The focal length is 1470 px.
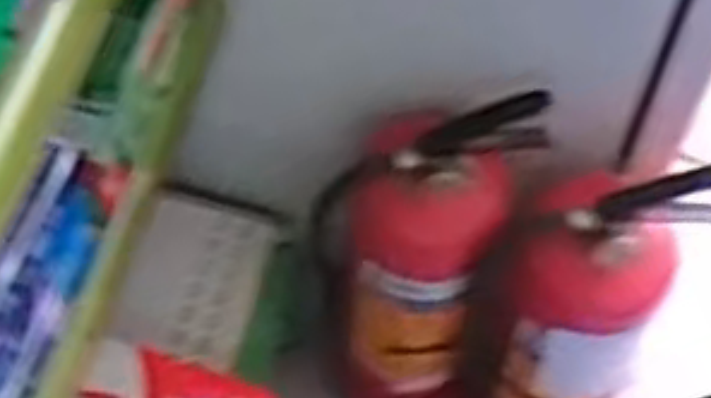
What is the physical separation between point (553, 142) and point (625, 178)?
0.071 meters

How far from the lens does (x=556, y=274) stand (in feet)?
3.776

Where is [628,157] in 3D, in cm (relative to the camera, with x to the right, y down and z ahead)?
(21.5, -3.3, 116.2)

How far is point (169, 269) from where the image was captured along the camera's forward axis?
1.381m

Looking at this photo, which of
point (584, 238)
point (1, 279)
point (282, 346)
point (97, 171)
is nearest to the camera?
point (1, 279)

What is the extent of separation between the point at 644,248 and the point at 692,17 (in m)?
0.185

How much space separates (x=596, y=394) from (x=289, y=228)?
349 mm

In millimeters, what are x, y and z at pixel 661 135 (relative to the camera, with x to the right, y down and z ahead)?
(238, -50, 1145)

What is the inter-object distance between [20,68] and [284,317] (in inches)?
30.08

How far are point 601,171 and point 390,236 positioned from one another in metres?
0.176

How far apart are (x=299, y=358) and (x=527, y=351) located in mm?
307

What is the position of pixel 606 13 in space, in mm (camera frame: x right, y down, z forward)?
(193, -143, 1127)

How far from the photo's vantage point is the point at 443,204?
1155mm

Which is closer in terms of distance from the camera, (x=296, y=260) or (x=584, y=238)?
(x=584, y=238)

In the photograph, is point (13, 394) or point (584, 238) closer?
point (13, 394)

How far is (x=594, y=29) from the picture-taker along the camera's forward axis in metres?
1.144

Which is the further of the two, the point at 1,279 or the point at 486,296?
the point at 486,296

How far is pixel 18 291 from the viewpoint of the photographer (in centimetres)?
85.4

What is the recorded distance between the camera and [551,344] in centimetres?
124.7

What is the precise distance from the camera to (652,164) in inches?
45.81

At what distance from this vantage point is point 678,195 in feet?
3.622

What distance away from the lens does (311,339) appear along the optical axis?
4.905ft

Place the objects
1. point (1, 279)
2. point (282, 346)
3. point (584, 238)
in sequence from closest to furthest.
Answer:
point (1, 279), point (584, 238), point (282, 346)
